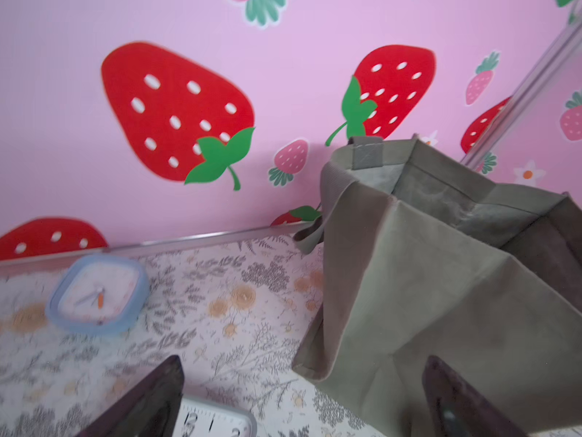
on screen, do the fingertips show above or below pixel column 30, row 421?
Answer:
The fingertips appear above pixel column 30, row 421 in the image.
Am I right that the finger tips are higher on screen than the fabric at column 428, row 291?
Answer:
No.
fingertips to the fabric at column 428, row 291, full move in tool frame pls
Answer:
Measured from the fingertips in the gripper's own frame, the fabric at column 428, row 291 lies 4.4 inches right, 2.6 inches down and 4.5 inches forward.
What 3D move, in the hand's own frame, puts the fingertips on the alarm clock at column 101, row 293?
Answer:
Shift 10.4 inches left, 5.0 inches down and 7.2 inches forward.
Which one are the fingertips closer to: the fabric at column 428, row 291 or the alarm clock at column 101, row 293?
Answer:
The fabric is the closer one.
